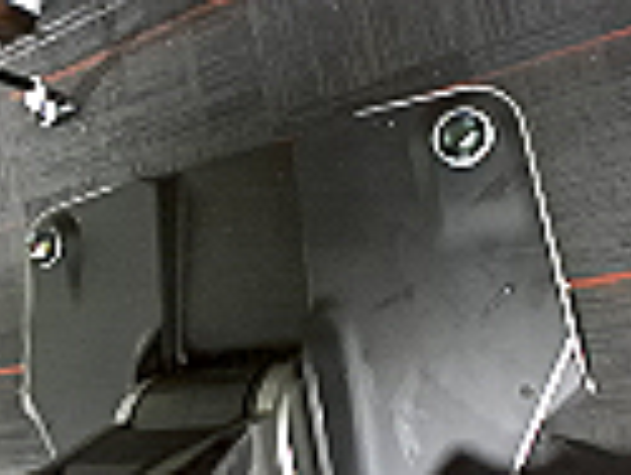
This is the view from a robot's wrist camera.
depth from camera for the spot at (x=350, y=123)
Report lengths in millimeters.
457mm
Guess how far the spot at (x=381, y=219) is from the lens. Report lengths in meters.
0.438m
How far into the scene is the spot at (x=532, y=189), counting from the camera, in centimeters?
38.9cm
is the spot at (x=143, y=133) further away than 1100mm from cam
no
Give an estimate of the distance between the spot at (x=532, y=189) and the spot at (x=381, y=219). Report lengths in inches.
5.5in
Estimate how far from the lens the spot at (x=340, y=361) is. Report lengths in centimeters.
43.3cm
